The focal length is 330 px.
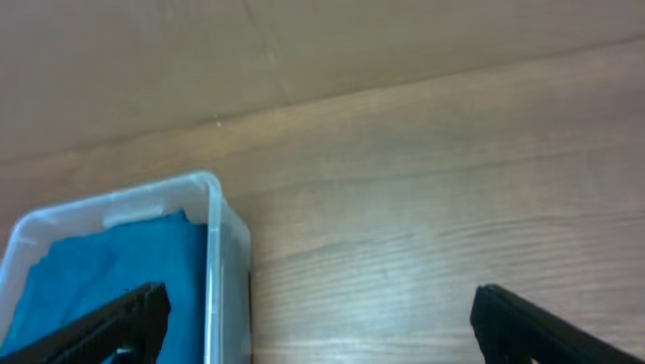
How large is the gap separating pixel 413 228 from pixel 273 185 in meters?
0.22

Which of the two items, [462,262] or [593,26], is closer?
[462,262]

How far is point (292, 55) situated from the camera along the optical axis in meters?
0.50

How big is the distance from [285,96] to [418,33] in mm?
236

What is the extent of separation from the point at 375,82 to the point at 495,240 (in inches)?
12.16

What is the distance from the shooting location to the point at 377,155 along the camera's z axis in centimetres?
49.7

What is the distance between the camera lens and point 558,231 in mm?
399

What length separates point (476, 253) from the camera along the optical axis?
407mm

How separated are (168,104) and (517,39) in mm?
577

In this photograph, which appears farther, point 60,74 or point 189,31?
point 60,74

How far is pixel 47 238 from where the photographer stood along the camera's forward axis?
1.386 feet

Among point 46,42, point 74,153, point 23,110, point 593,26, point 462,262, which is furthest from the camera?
point 74,153

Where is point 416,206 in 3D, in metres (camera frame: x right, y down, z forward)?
(0.129, 0.033, 0.450)

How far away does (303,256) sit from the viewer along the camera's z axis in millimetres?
454

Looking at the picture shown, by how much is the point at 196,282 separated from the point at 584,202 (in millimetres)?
470

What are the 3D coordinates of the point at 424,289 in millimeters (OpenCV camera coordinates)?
(125, 131, 402)

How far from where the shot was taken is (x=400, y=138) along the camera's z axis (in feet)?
1.65

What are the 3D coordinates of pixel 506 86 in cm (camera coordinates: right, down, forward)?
(28.4, -14.6, 50.3)

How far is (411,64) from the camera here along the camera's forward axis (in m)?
0.53

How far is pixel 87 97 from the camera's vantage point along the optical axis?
545 mm

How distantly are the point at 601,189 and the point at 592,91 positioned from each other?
0.509 feet

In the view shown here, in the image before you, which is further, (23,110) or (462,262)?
(23,110)

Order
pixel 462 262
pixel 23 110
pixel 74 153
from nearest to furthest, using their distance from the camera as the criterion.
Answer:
pixel 462 262
pixel 23 110
pixel 74 153
